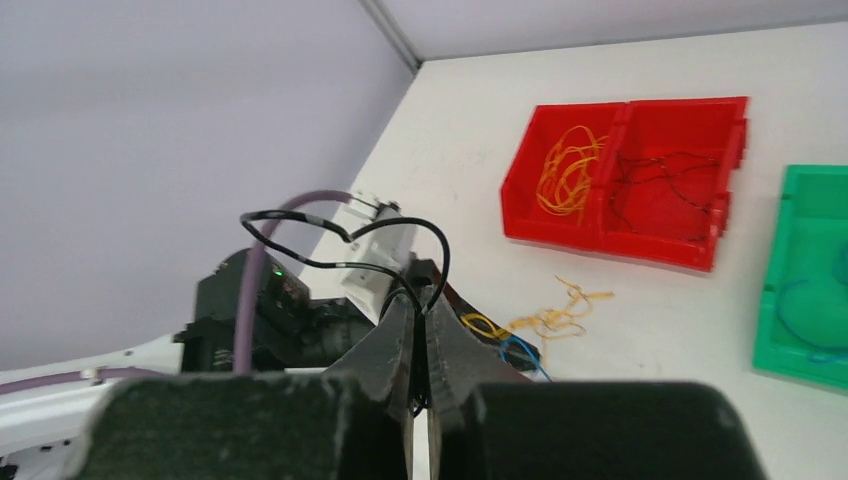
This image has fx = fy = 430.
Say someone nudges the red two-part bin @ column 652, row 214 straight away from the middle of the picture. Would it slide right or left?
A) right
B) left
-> A)
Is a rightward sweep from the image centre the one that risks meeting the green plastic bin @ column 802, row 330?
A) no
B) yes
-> B)
